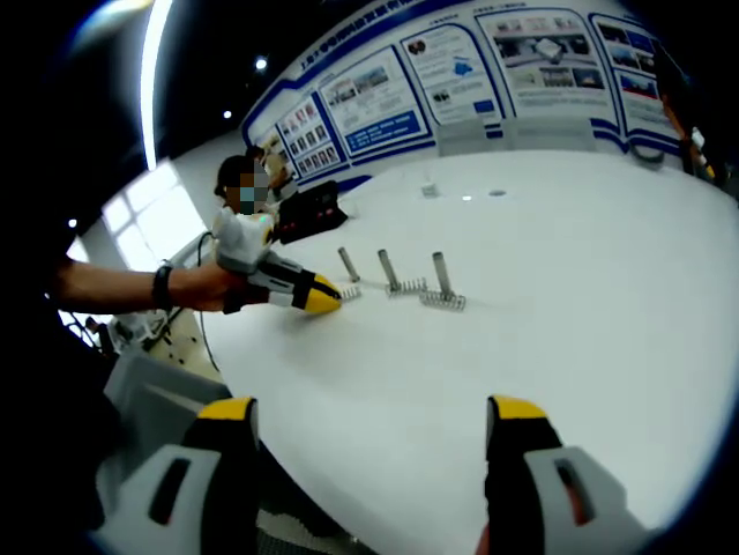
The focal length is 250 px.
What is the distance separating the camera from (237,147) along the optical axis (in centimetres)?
356.8

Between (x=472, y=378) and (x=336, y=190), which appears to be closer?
(x=472, y=378)

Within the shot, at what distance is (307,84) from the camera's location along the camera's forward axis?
215.2 cm

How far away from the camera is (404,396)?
193mm

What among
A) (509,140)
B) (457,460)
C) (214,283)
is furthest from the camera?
(509,140)

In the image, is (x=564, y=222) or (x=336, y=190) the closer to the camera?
(x=564, y=222)

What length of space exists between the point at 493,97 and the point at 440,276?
208.9 centimetres

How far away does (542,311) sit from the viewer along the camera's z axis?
19.9cm

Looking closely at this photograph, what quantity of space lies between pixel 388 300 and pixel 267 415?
204 mm

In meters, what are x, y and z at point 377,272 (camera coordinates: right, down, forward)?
(0.005, -0.022, 0.375)

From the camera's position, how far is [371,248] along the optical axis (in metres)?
0.46

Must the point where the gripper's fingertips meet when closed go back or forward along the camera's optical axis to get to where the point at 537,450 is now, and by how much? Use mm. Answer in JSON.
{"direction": "back", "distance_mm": 69}

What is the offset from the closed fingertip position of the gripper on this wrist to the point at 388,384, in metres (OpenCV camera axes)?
(0.010, 0.027, 0.083)

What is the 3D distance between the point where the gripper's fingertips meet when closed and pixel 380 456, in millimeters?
74

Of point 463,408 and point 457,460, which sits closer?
point 457,460

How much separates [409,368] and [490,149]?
220.7 cm

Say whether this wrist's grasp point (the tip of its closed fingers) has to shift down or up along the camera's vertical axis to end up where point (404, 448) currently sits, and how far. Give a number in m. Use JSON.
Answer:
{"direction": "down", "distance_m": 0.060}

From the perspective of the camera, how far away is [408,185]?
29.70 inches

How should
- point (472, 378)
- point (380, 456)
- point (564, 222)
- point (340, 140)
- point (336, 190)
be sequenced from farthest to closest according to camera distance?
1. point (340, 140)
2. point (336, 190)
3. point (564, 222)
4. point (472, 378)
5. point (380, 456)

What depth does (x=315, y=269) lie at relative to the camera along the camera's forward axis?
47.1 cm

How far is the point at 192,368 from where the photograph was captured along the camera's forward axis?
1.78 metres

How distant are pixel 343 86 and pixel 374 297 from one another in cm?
279.6

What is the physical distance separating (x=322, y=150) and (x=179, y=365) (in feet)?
10.43

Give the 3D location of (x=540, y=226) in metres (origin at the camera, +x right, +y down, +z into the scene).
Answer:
(0.264, -0.095, 0.308)

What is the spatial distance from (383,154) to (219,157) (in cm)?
325.4

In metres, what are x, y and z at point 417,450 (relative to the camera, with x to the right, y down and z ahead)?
(0.033, 0.121, 0.148)

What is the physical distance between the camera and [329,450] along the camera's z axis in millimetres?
170
